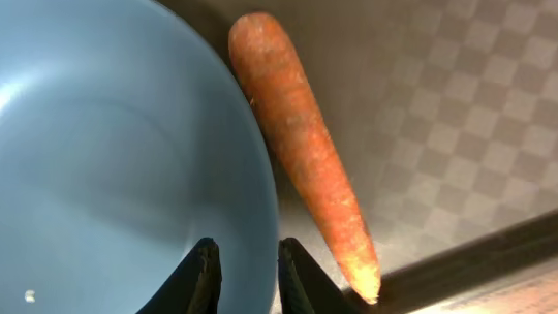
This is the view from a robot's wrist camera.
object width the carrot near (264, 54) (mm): 22
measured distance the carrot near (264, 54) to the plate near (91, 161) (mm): 89
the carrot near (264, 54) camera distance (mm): 138
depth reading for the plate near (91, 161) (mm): 148
